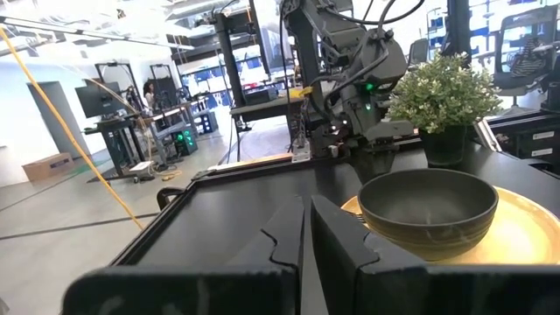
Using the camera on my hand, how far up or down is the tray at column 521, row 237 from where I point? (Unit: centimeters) 14.0 down
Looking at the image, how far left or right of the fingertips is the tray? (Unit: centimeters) 26.8 to the right
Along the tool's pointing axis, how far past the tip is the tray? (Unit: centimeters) 18.0
